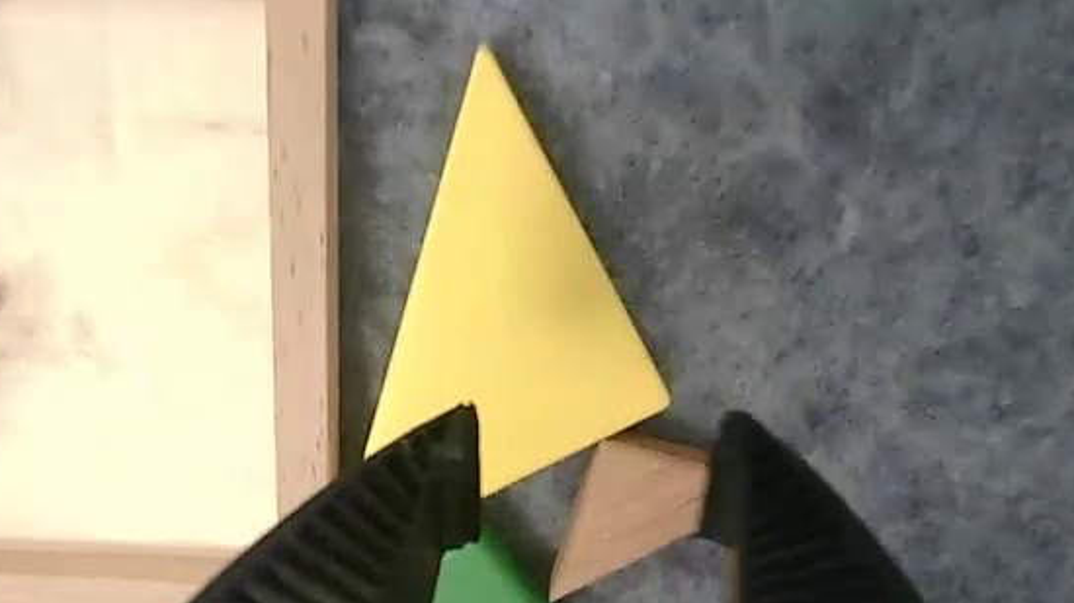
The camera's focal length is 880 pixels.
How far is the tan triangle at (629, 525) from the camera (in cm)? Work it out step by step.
Physical size: about 1.8 cm
Edge pixels: (575, 508), (672, 540)
Size in pixels = sqrt((672 - 575)^2 + (540 - 508)^2) = 102 px
Distance = focal length * physical size / size in pixels = 880 * 1.8 / 102 = 15.5 cm
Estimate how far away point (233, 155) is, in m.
0.147
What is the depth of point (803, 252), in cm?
15.4
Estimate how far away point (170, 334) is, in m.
0.156
